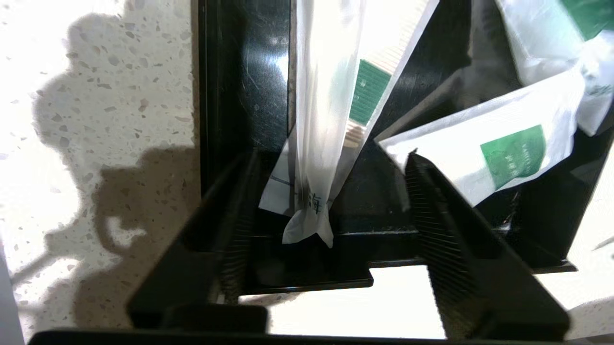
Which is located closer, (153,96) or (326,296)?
(153,96)

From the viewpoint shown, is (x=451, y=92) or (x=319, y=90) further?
(x=451, y=92)

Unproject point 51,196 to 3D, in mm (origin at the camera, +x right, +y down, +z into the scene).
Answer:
(-128, 11, 156)

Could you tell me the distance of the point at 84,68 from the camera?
14.4cm

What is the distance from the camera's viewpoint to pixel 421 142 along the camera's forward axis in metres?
0.16

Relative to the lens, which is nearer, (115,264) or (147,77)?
(147,77)

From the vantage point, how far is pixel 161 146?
16.0 cm

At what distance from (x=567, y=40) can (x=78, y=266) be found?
0.27 m

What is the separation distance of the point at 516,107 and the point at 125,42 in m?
0.18

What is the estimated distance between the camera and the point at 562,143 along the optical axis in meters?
0.15

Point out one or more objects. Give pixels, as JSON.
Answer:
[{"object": "clear slim tube packet", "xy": [316, 119]}]

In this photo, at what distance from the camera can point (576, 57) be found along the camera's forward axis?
0.463 feet

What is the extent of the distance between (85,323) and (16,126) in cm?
11.2

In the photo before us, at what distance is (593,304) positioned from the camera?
0.864ft

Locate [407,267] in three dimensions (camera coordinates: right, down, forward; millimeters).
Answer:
(68, 64, 215)

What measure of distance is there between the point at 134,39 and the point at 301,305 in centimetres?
17.8

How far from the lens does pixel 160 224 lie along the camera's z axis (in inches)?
6.72

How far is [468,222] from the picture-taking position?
93 mm
